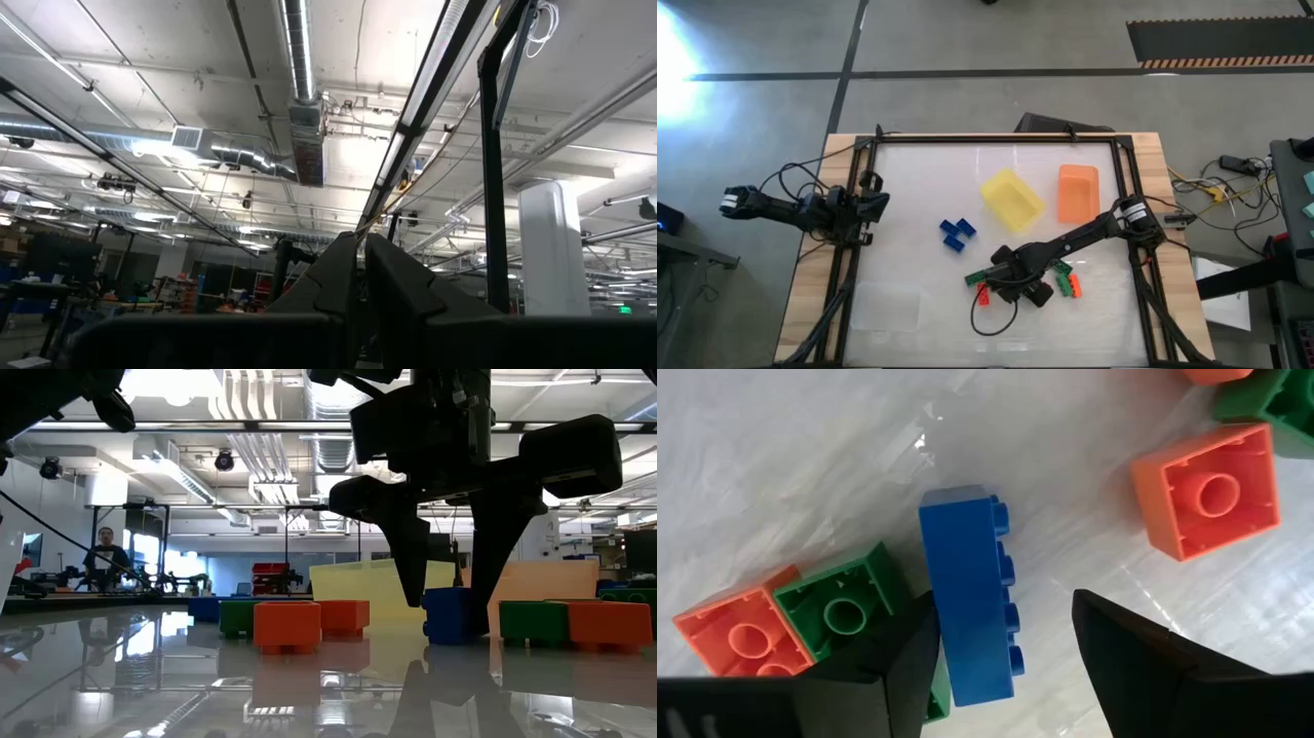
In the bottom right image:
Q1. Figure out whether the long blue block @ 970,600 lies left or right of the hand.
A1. left

